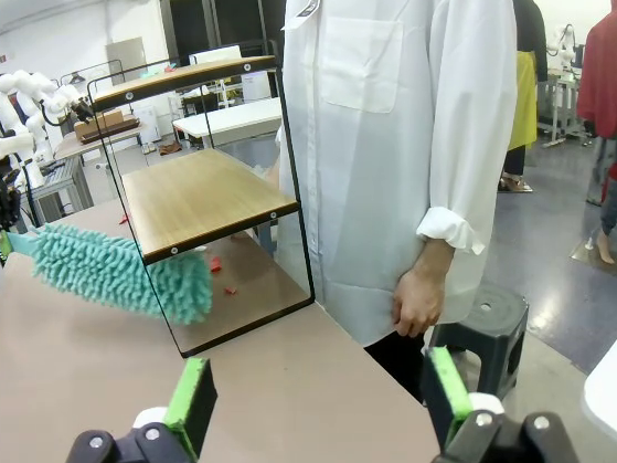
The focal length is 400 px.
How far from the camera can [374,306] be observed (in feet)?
2.146

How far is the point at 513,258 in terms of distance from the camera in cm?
195.5

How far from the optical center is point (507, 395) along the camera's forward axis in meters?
1.204

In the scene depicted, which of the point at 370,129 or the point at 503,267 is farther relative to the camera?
the point at 503,267

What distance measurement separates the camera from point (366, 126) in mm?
544

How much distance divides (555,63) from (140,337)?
4.500 meters

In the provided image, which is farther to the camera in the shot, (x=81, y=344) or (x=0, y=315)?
(x=0, y=315)

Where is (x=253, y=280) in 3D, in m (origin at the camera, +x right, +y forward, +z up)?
(-0.092, 0.653, -0.080)

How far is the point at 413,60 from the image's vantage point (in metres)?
0.489

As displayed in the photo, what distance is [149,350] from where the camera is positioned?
1.696 feet

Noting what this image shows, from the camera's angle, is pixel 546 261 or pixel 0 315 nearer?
pixel 0 315

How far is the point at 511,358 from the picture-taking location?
1.127m

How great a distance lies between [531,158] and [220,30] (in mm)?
4981

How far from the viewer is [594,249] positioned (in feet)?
6.100

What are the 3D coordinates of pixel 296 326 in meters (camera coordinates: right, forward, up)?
(-0.017, 0.539, -0.131)

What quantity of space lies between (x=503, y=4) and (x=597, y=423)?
51.2 cm

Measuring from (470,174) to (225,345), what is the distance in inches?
15.84

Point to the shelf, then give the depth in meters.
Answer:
(203,195), 0.581 meters
